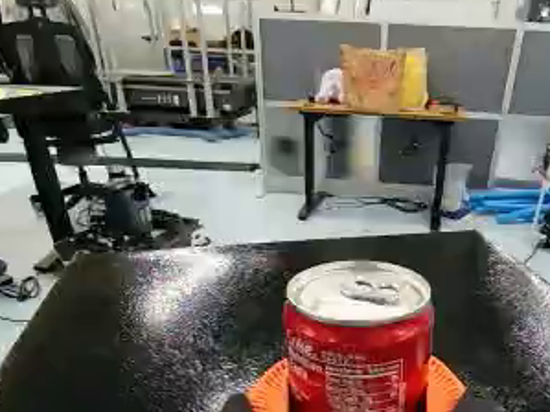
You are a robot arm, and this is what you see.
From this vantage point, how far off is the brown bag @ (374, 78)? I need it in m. 2.58
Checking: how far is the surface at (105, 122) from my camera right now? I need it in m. 3.05
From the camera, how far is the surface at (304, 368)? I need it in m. 0.15
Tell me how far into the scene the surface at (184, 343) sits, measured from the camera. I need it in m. 0.34
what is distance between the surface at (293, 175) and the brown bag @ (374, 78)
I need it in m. 1.25
